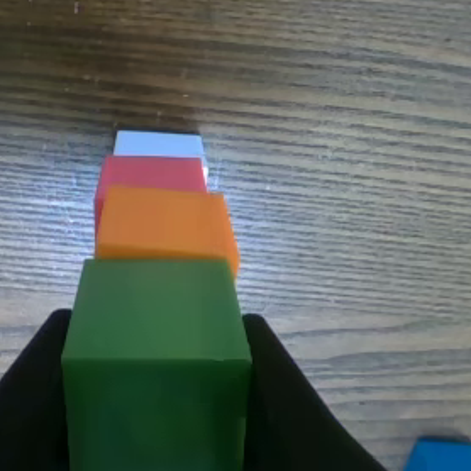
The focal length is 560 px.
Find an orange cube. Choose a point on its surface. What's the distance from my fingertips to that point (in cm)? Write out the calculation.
Where the fingertips would meet: pixel (159, 338), depth ~ 9.8 cm
Orange cube: pixel (161, 224), depth ~ 10.3 cm
Forward = object depth - fingertip depth = 10.3 - 9.8 = 0.5 cm
Right of the fingertips ~ 0.1 cm
Down from the fingertips ~ -2.0 cm
Straight-line distance = sqrt(forward**2 + right**2 + down**2) = sqrt(0.5**2 + 0.1**2 + (-2.0)**2) = 2.1 cm
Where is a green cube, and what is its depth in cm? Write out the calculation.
Location: (158, 351)
Opposite edges: (63, 365), (249, 365)
Apparent size = 249 - 63 = 186 px
Real size ~ 2.5 cm
Depth = focal length * real size / apparent size = 560 * 2.5 / 186 = 7.5 cm
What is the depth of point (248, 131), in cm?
17.2
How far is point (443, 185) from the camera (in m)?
0.179
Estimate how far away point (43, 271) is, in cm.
19.1
